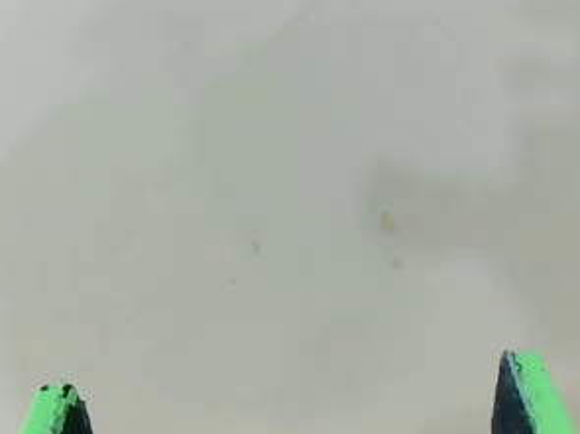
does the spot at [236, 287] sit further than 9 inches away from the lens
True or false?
true
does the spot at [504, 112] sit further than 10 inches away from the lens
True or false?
true
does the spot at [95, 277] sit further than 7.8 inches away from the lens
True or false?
true
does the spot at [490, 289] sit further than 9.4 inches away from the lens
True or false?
true
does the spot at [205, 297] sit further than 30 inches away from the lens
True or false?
false
